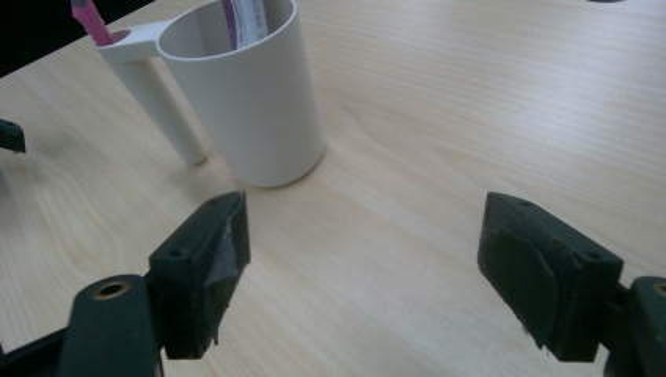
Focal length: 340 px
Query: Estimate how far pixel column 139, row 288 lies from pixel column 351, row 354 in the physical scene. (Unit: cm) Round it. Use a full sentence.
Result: Measured point to point, pixel column 351, row 354 and pixel column 139, row 288 are 12 cm apart.
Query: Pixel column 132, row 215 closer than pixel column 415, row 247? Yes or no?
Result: No
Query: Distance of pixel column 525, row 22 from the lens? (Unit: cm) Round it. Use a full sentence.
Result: The range from the camera to pixel column 525, row 22 is 31 cm.
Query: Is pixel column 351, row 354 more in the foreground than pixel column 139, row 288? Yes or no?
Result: No
